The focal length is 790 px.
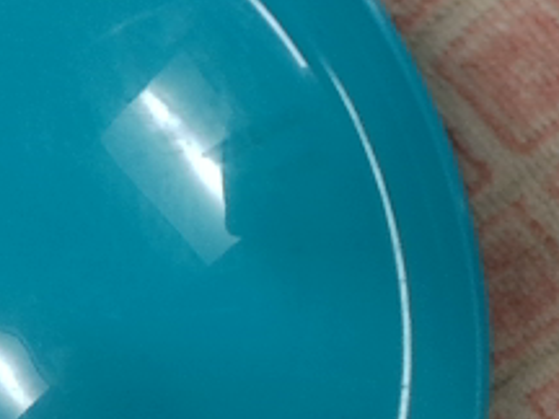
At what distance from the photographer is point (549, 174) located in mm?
105

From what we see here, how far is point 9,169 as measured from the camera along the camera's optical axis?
128mm

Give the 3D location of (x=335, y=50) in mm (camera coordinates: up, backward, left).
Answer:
(21, -104, -7)

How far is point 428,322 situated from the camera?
107mm

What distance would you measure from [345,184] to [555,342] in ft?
0.116

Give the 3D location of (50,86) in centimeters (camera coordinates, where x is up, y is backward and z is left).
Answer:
(1.9, -12.3, 3.6)

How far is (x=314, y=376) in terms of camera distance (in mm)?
117

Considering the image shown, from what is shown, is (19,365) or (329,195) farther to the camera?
(19,365)

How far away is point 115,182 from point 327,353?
4.2 centimetres

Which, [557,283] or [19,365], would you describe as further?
[19,365]

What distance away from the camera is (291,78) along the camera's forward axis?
110 millimetres

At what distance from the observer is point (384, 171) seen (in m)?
0.107

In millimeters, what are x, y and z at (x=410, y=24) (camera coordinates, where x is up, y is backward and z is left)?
(24, -104, -17)

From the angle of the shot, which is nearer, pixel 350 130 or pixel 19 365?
pixel 350 130

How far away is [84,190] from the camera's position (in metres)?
0.125

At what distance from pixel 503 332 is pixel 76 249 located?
0.066 meters

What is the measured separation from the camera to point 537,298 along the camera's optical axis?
4.32 inches

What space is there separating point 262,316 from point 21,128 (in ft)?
0.162

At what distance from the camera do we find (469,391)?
0.341 ft

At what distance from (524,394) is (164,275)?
5.5cm
